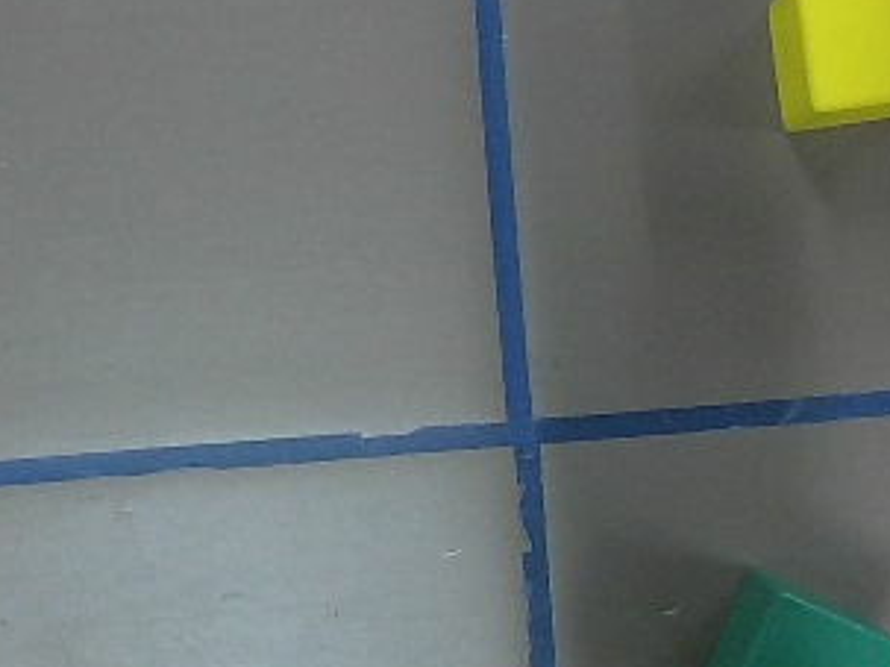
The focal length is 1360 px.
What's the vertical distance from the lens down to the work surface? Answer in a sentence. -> It's 52.5 centimeters up.
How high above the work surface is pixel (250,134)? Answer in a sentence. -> It's 0.0 centimeters up.
